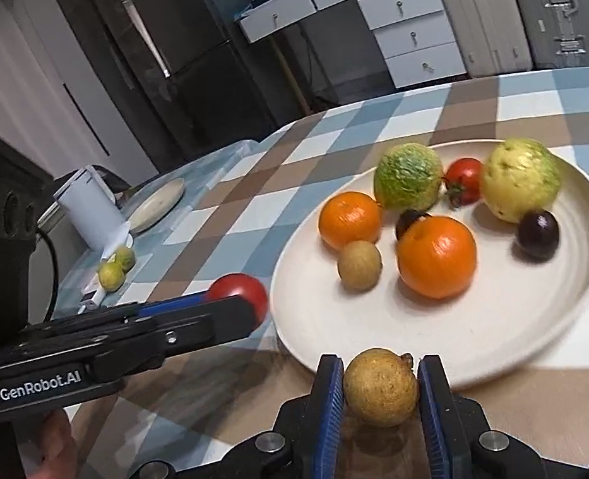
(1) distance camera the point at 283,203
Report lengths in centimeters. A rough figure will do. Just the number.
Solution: 39
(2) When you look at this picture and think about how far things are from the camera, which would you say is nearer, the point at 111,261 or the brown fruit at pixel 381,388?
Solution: brown fruit at pixel 381,388
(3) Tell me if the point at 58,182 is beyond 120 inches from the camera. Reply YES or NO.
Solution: NO
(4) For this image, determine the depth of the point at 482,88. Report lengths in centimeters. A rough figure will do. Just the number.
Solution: 40
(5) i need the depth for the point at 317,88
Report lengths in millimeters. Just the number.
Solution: 2234
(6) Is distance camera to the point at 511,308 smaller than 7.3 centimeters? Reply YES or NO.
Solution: NO
